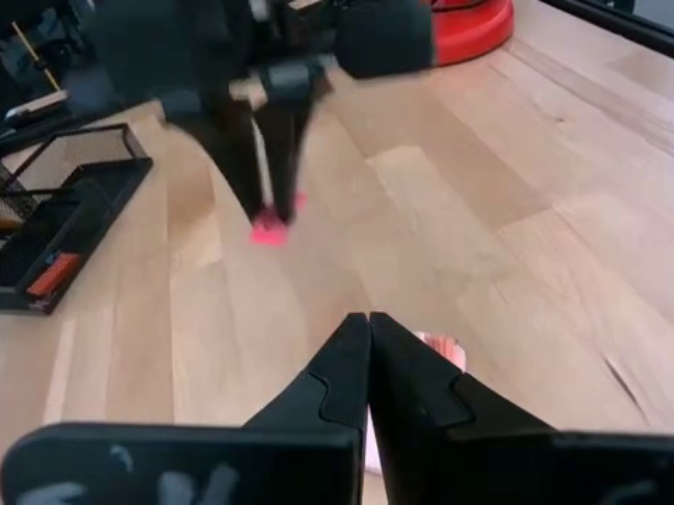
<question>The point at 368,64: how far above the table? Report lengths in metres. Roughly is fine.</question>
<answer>0.15 m</answer>
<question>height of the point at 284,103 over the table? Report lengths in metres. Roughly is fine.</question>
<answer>0.14 m</answer>
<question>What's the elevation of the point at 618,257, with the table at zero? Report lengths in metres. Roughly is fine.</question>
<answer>0.00 m</answer>
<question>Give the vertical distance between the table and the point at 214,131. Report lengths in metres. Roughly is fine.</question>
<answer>0.13 m</answer>
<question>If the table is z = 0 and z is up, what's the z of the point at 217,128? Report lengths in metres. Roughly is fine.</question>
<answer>0.13 m</answer>
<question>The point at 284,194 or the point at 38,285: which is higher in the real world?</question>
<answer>The point at 284,194</answer>
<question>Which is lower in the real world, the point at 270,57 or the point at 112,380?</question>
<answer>The point at 112,380</answer>
